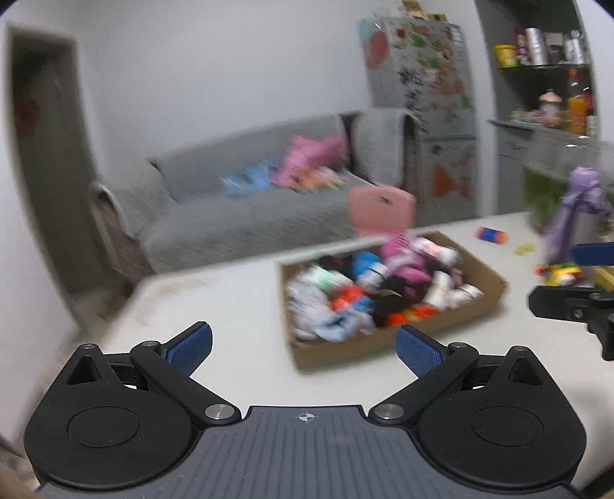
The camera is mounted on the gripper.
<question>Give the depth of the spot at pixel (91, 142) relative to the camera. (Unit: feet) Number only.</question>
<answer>4.9</answer>
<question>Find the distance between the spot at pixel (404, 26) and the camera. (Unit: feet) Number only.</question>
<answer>3.4</answer>
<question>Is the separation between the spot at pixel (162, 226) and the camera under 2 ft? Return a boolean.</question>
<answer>False</answer>
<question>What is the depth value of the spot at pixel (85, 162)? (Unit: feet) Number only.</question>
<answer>4.9</answer>
